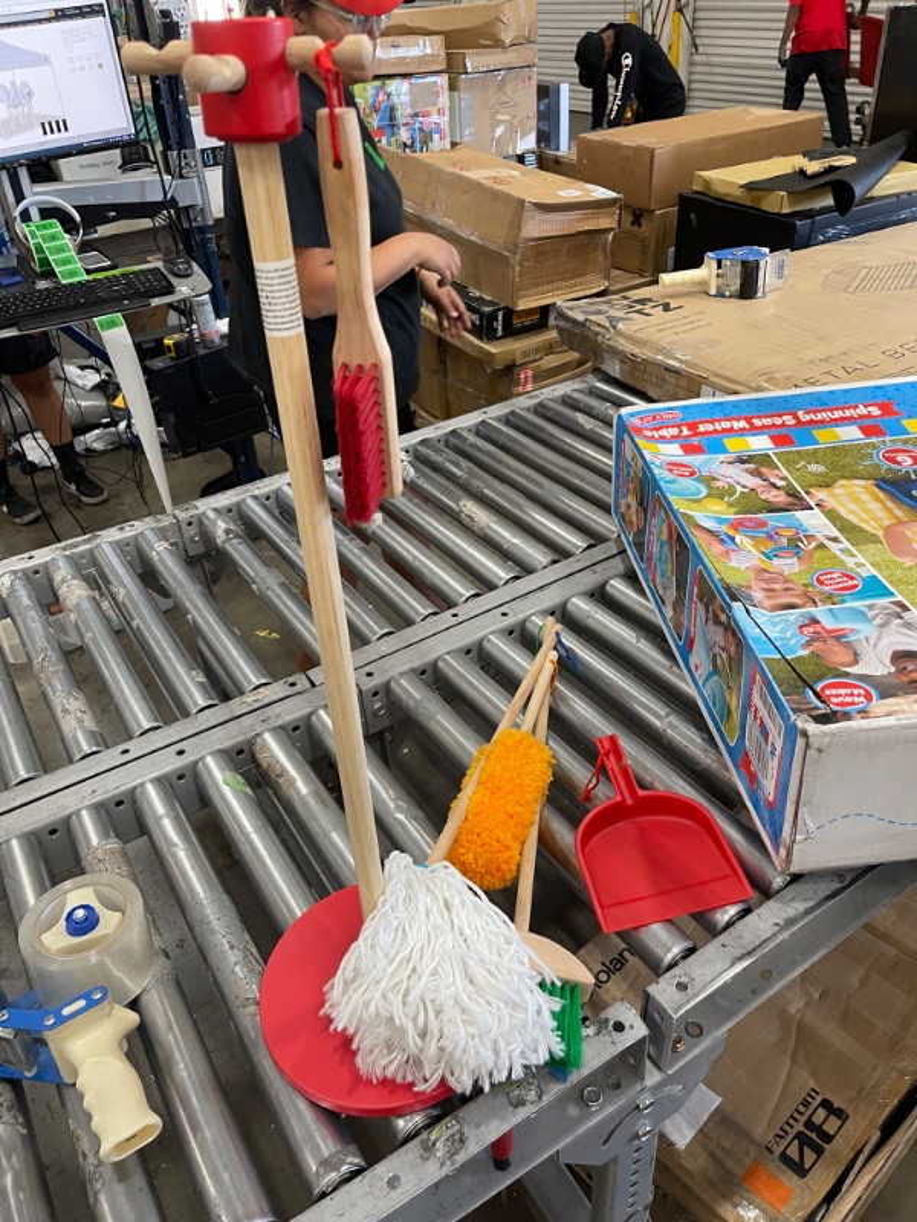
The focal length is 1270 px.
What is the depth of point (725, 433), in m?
1.54
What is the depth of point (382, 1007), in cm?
112.0
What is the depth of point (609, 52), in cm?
453.8
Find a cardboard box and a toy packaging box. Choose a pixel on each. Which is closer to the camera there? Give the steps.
Cardboard box: at (690, 148), depth ≈ 281.7 cm
Toy packaging box: at (407, 112), depth ≈ 339.3 cm
Depths: 281.7 < 339.3
Answer: cardboard box
